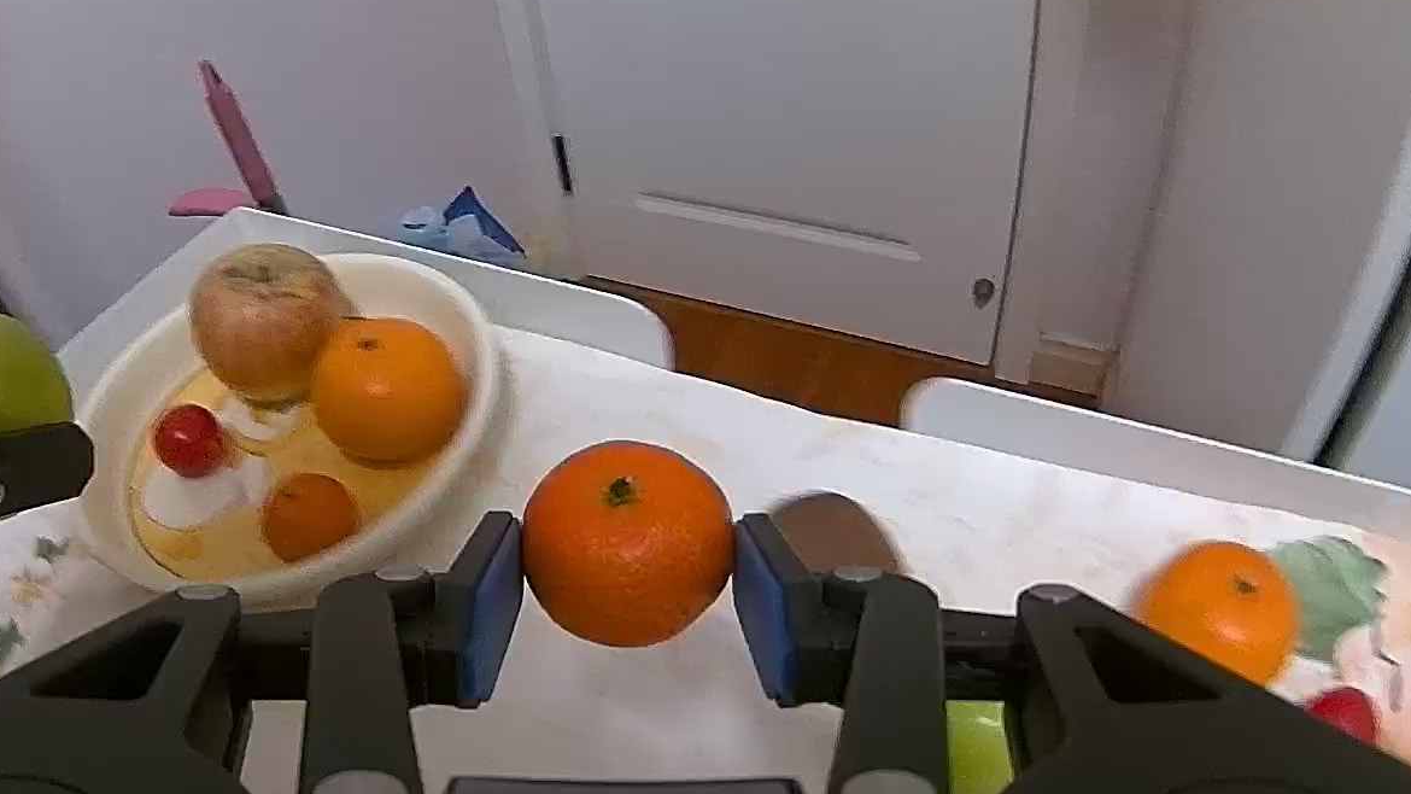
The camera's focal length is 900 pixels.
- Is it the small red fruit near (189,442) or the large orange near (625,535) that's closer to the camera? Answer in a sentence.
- Of the two, the small red fruit near (189,442) and the large orange near (625,535), the one nearest the camera is the large orange.
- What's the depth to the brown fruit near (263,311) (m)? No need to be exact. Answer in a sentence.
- Measured from the camera, the brown fruit near (263,311) is 0.36 m away.
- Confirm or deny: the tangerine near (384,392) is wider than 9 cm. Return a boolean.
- False
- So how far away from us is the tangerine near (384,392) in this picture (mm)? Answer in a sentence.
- The tangerine near (384,392) sits 338 mm from the camera.
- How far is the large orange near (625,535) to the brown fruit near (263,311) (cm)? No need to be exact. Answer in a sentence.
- The large orange near (625,535) and the brown fruit near (263,311) are 28 cm apart.
